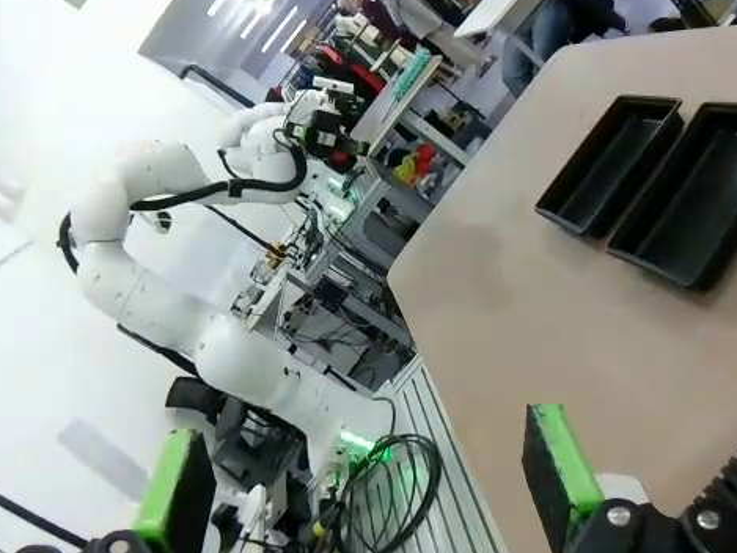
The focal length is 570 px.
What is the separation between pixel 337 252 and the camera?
2.682 m

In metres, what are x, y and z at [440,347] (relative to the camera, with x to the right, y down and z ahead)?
(0.097, 0.097, 0.762)

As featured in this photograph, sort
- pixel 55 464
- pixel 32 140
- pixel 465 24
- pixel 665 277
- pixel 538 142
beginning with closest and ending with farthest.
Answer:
pixel 665 277 → pixel 538 142 → pixel 465 24 → pixel 55 464 → pixel 32 140

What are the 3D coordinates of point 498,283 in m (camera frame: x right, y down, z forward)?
(0.167, 0.009, 0.719)

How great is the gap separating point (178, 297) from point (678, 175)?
794mm

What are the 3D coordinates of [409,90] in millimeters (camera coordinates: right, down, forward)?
(174, -811, 2389)

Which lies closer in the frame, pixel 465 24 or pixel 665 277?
pixel 665 277

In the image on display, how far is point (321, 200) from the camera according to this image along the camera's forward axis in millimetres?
2707

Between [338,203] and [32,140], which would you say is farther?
[32,140]

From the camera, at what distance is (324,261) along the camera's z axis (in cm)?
268.2

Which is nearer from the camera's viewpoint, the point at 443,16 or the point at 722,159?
the point at 722,159

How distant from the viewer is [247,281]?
2.801 metres

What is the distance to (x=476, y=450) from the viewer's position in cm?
55.5

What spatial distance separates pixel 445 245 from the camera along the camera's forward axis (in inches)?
37.92

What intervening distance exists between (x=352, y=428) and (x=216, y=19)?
5.018 m

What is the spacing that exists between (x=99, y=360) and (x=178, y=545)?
13.274ft

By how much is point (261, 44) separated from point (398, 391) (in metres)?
7.483

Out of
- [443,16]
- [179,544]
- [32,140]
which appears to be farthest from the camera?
[443,16]

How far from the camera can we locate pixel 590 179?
65.5cm

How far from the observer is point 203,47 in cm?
526.0

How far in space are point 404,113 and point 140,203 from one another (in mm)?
1691

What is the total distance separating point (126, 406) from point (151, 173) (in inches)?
117.68

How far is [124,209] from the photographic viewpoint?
3.118ft
